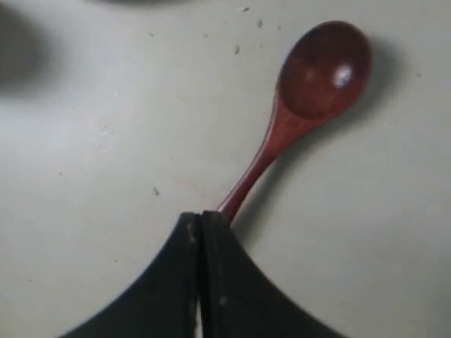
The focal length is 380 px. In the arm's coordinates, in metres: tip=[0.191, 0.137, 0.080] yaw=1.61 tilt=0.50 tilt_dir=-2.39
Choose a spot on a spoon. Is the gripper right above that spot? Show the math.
Spoon: pixel (325, 71)
Going straight down, the gripper lands at: (256, 199)
Gap right in the image ~ 0.036 m
Gap up in the image ~ 0.066 m
Image right, in the arm's axes = (cos(yaw), sin(yaw)) = (cos(1.61), sin(1.61)) = (-0.039, 0.999)
Image up, in the arm's axes = (-sin(yaw), cos(yaw)) = (-0.999, -0.039)
Move = gap right * image right + gap up * image up = 0.036 * (-0.039, 0.999) + 0.066 * (-0.999, -0.039) = (-0.067, 0.033) m
Target = tip + move = (0.191, 0.137) + (-0.067, 0.033) = (0.124, 0.170) m
Length of the move = sqrt((-0.067)**2 + 0.033**2) = 0.075 m
Lined up (within 0.02 m)? 0.075 >= 0.02, so no
